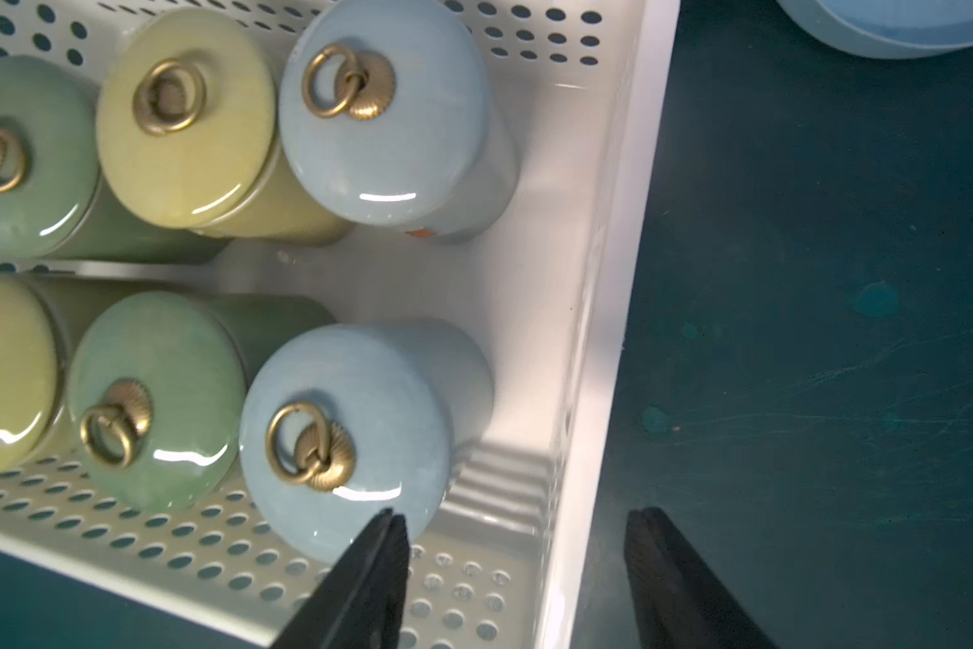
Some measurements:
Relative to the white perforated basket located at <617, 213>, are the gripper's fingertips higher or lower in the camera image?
Lower.
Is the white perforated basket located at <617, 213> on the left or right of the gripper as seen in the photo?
Right.
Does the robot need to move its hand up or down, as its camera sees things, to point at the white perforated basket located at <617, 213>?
Up.
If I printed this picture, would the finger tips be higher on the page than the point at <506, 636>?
Yes.
